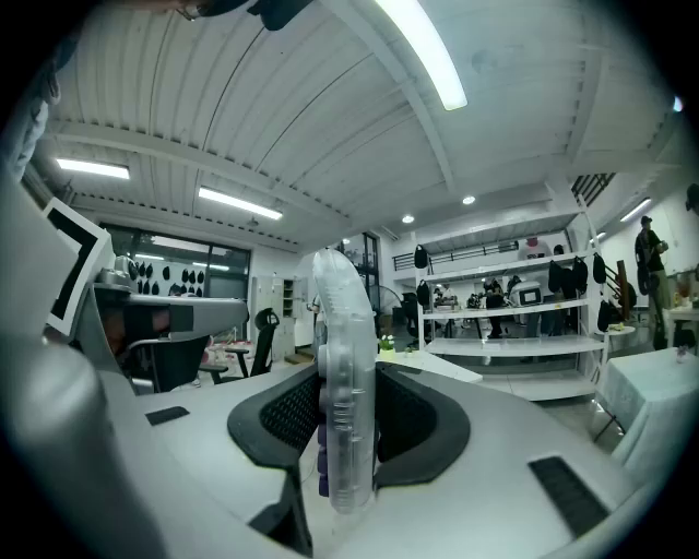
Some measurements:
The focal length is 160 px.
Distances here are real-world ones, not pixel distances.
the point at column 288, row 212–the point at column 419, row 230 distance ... 5.76 metres.
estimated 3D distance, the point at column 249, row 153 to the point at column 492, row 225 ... 2.74 metres.
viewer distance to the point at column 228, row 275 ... 3.22 metres.
